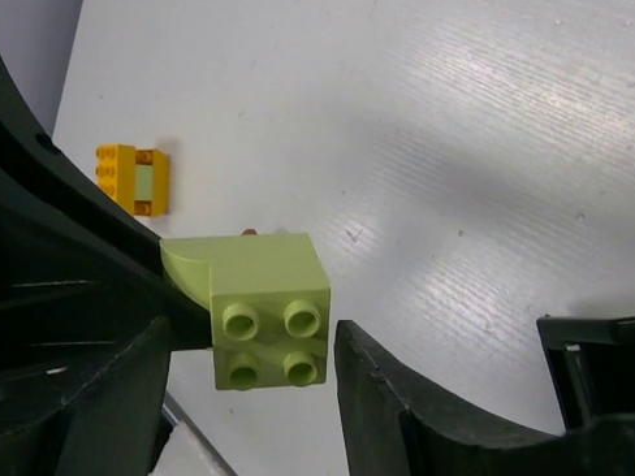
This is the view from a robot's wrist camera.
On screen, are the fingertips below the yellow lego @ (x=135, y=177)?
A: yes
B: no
A: yes
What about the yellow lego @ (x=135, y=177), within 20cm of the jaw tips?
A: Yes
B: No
B: No
